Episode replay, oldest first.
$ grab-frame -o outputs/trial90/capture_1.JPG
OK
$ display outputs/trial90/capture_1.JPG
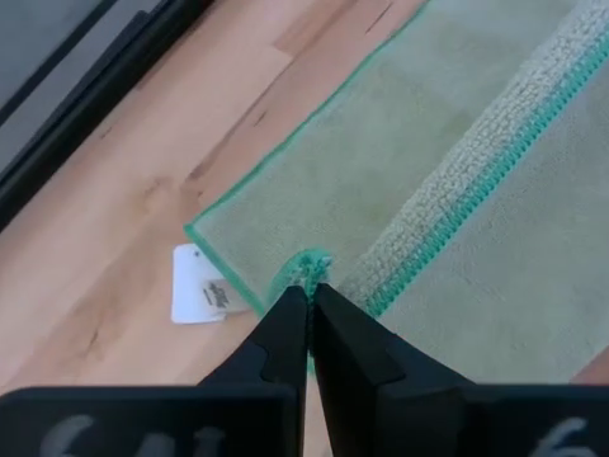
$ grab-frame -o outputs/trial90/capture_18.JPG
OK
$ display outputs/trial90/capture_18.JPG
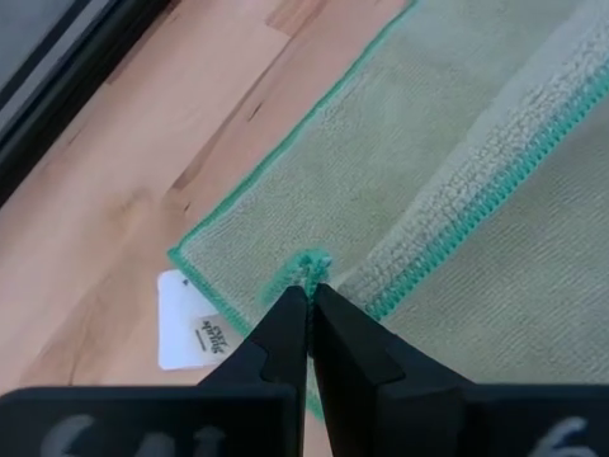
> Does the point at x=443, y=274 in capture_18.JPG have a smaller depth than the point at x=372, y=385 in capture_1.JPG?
no
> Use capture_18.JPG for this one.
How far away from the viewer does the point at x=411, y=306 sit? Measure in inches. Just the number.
7.4
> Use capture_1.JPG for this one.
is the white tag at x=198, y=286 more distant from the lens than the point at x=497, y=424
yes
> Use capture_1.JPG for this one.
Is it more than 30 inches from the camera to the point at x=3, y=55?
yes
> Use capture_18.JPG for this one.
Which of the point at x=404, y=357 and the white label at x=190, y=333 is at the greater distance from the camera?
white label at x=190, y=333
